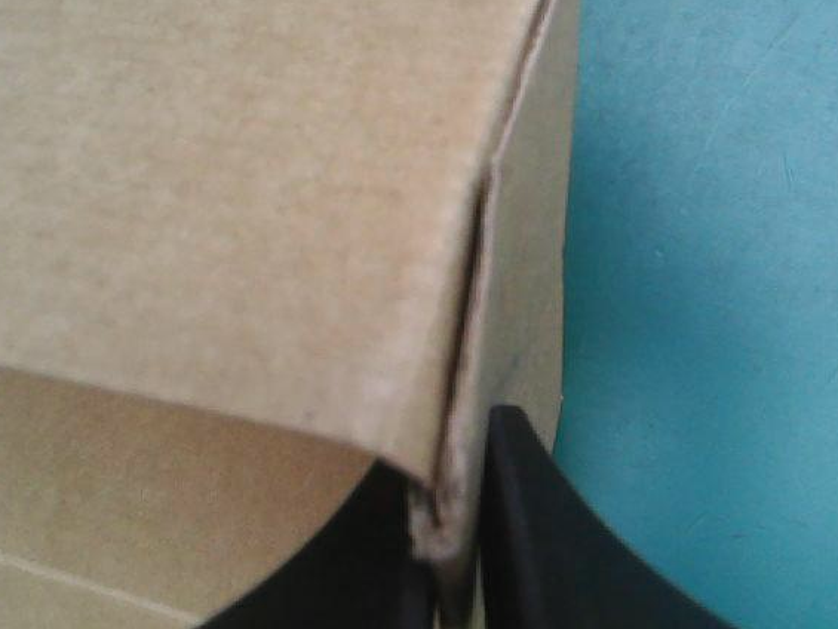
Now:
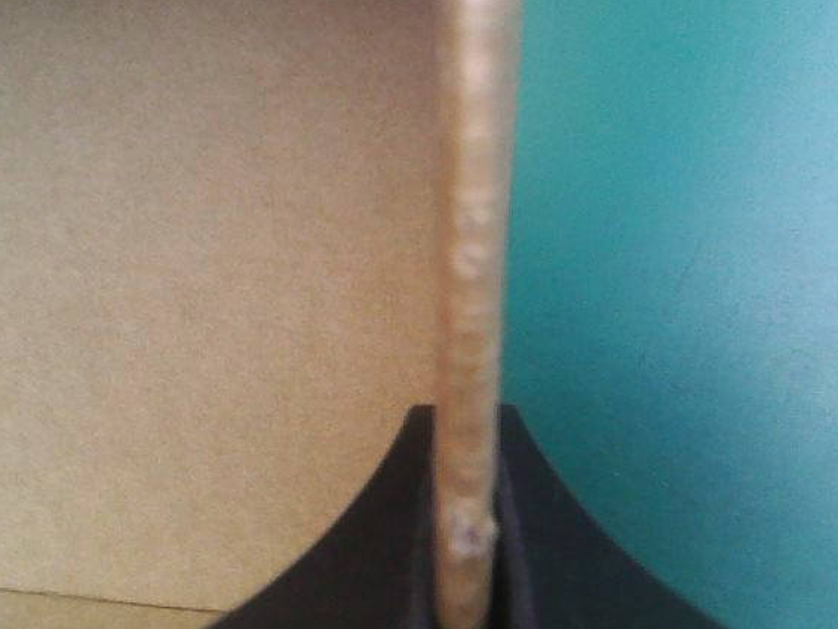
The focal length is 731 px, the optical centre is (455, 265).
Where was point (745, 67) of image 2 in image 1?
out of view
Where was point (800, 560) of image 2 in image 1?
[721, 232]
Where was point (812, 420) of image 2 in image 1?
[741, 61]
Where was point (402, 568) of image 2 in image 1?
on the gripper
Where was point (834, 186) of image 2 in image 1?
out of view
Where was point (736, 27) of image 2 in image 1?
out of view
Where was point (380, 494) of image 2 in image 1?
on the gripper
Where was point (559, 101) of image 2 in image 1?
out of view
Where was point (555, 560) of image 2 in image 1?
on the gripper
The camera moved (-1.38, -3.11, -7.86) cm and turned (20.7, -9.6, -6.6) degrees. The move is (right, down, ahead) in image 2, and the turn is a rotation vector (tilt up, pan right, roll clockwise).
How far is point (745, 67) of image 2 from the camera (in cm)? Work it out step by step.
Match in image 1: out of view, so can't triangulate
Depth by eye ≈ 35.4 cm
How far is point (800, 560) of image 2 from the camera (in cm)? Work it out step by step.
Match in image 1: (721, 232)
Lens distortion: small
Corrected for the turn = (721, 232) rotated by (-20.7, 9.6, 6.6) degrees = (879, 558)
Shift in x = 879 - 800 = 79 px
Pixels from centre = 879 - 455 = 424 px
Depth = (focal length × move right - pixels from centre × move ahead) / shift = (731 × (-1.38) - 424 × (-7.86)) / 79 = (-1008.78 - (-3332.64)) / 79 = 2323.86 / 79 = 29.4 cm
